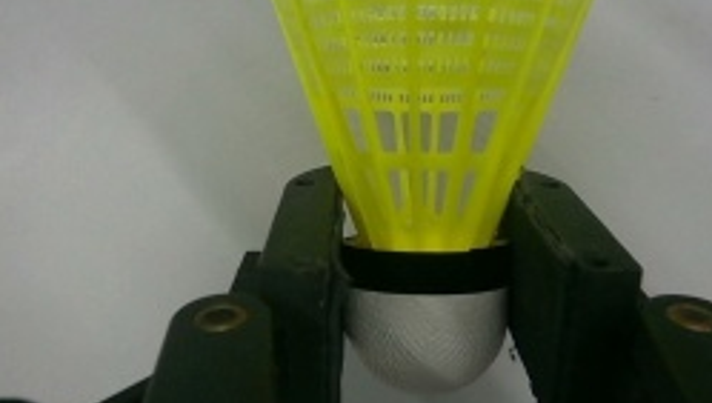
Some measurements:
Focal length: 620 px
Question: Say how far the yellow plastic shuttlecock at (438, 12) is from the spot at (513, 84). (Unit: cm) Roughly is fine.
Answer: approx. 1 cm

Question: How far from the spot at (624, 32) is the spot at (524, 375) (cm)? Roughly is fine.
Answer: approx. 9 cm

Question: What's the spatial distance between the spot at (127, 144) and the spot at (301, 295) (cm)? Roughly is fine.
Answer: approx. 8 cm

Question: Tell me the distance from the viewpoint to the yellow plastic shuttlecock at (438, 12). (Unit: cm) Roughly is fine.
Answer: approx. 6 cm

